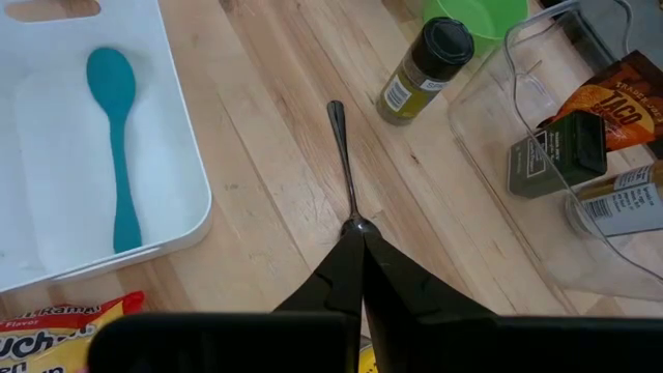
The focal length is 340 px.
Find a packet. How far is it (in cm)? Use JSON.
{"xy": [620, 94], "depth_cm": 30.1}
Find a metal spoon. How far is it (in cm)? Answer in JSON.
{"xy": [357, 223], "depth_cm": 29.9}
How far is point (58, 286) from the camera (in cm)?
24.4
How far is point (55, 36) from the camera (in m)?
0.293
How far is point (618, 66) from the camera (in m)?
0.289
